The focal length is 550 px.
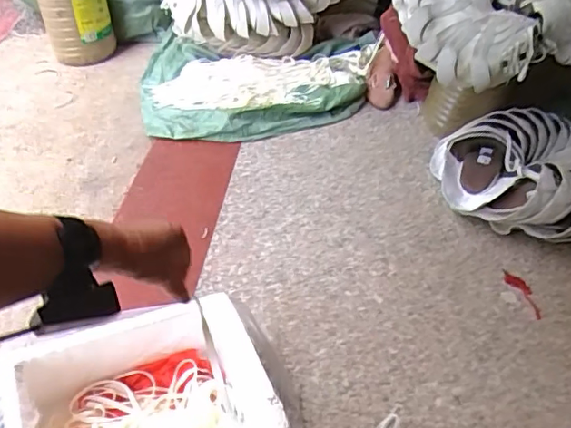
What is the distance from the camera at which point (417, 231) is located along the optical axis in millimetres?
1253

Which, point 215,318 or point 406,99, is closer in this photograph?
point 215,318

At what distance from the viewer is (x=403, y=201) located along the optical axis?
4.305 ft

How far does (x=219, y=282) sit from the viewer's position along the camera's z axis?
109.0 cm

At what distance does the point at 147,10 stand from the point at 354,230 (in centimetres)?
105.7

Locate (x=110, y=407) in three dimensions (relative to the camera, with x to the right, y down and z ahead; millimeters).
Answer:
(-268, 295, 839)

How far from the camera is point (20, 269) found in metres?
0.422

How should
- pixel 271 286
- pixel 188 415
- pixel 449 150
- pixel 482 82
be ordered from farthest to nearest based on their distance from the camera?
pixel 449 150 > pixel 482 82 > pixel 271 286 > pixel 188 415

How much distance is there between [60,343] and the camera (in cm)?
77.7

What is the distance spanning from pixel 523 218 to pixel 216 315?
709 millimetres

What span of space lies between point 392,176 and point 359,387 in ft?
1.880

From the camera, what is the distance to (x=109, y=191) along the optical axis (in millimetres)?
1286

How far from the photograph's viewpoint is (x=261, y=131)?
142.6cm

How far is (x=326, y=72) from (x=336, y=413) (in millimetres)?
961

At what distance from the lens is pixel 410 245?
122.3 cm

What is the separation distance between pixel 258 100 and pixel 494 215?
2.194 ft

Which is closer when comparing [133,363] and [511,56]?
[133,363]

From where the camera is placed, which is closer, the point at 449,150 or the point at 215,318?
the point at 215,318

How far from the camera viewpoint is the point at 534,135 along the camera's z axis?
4.361 feet

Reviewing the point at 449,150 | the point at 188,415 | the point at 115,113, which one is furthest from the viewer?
the point at 115,113

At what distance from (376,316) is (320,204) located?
31.7 centimetres

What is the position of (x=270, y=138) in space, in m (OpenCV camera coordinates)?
(-0.041, -0.197, 1.427)

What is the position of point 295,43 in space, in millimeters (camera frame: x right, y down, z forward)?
(27, -493, 1590)
